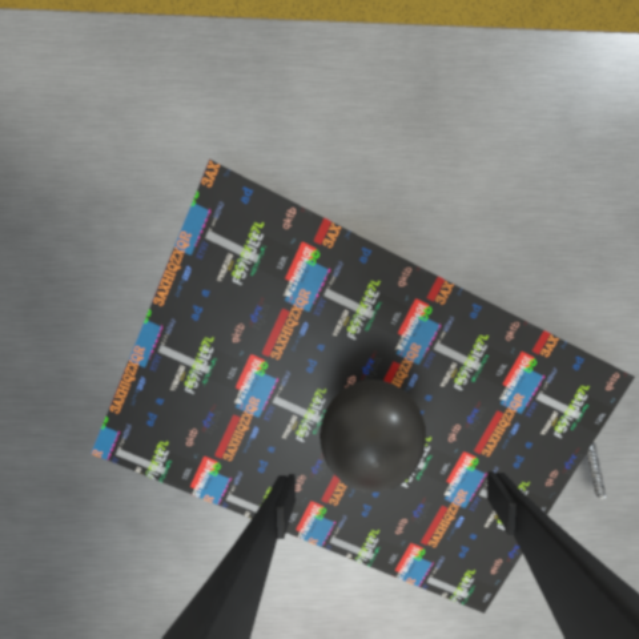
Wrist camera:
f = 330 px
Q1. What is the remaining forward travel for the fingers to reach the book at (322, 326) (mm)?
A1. About 50 millimetres.

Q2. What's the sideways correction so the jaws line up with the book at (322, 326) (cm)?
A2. Roughly 3.0 centimetres to the left.

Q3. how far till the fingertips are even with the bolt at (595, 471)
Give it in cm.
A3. 6.8 centimetres along the approach axis.

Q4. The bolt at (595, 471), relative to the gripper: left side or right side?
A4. Right for the bolt at (595, 471).

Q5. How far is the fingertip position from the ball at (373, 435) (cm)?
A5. Around 1.8 centimetres to the ball at (373, 435).

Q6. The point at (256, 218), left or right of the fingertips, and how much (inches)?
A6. 2.3 inches to the left.

